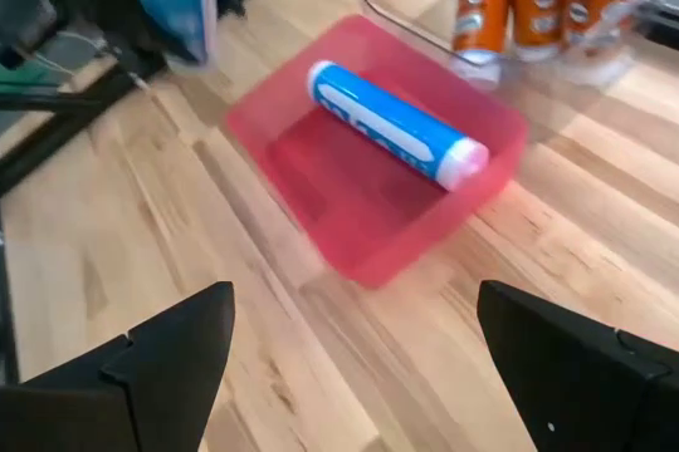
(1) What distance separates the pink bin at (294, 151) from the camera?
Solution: 47.6 cm
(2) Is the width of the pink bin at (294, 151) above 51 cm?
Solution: No
